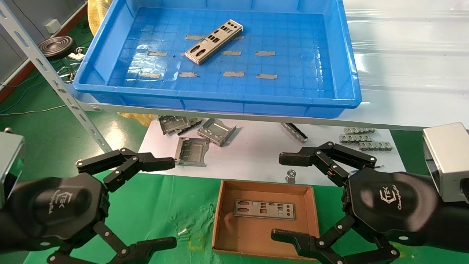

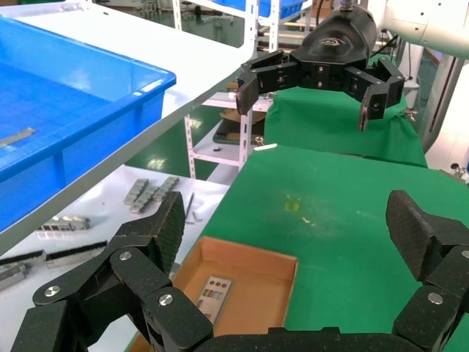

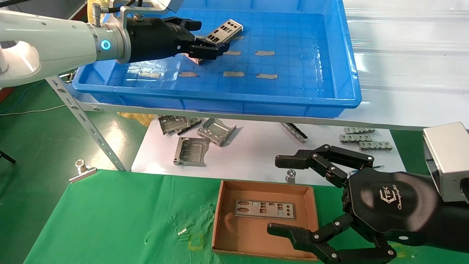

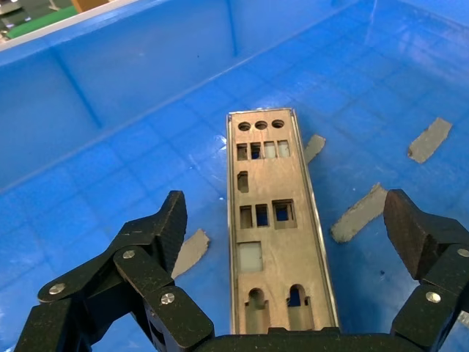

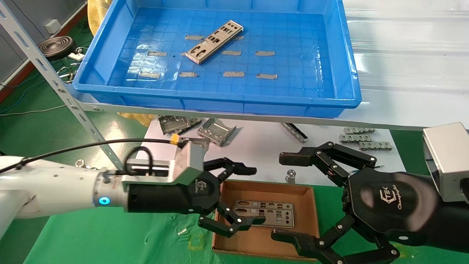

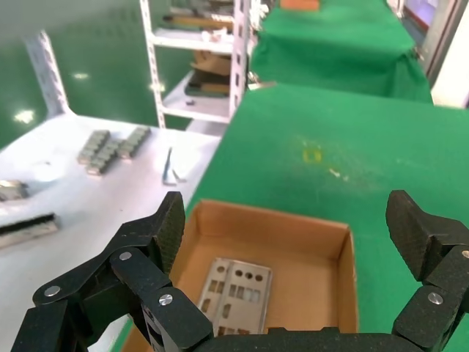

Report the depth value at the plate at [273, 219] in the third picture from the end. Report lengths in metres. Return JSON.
{"estimate_m": 0.17}

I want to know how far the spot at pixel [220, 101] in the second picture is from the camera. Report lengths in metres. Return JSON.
{"estimate_m": 1.63}

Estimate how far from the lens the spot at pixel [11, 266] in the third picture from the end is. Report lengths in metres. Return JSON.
{"estimate_m": 0.19}

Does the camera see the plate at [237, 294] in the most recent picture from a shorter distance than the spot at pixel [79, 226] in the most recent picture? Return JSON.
{"estimate": true}

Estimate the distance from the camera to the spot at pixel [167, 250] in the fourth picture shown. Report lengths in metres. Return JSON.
{"estimate_m": 0.13}

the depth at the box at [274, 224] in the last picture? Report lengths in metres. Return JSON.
{"estimate_m": 0.37}

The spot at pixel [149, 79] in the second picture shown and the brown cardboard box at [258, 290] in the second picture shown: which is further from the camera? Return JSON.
{"estimate": "brown cardboard box at [258, 290] in the second picture shown"}

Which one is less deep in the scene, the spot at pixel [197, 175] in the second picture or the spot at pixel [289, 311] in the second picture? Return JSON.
{"estimate": "spot at pixel [289, 311] in the second picture"}

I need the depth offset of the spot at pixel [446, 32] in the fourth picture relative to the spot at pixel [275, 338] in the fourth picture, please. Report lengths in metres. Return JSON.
{"estimate_m": 0.20}

